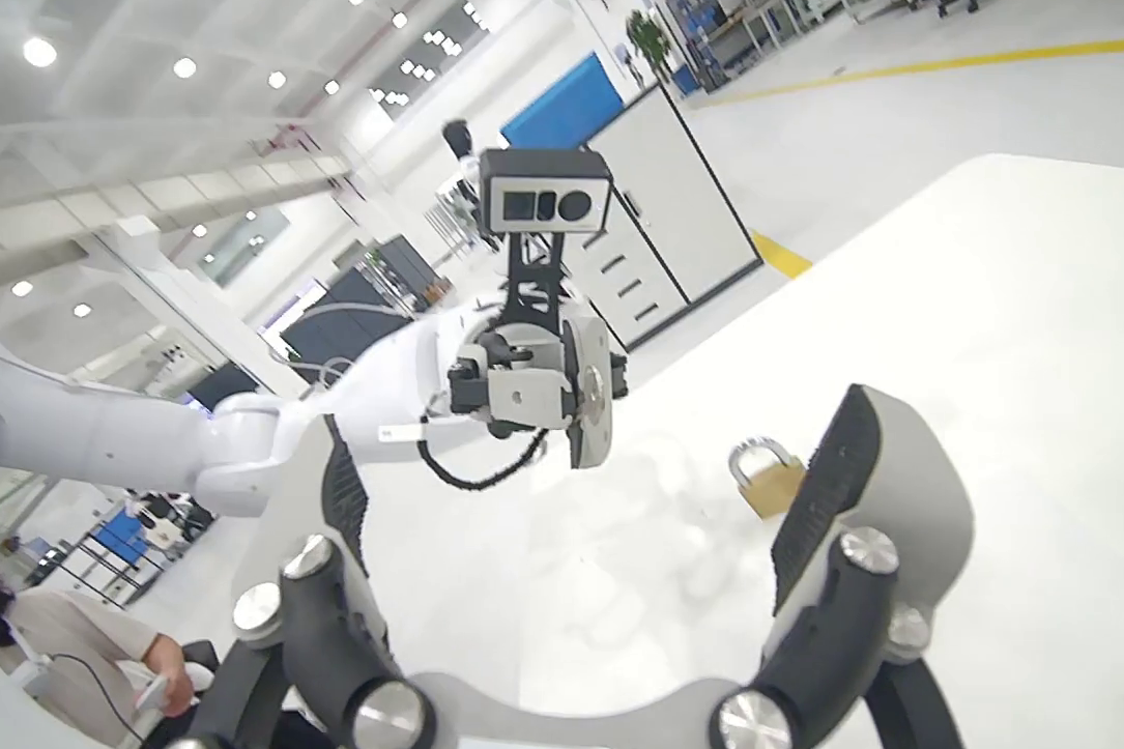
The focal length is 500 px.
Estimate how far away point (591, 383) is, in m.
0.258
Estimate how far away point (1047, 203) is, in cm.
36.6
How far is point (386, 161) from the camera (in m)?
6.033
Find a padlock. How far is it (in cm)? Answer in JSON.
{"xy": [770, 491], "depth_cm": 32.8}
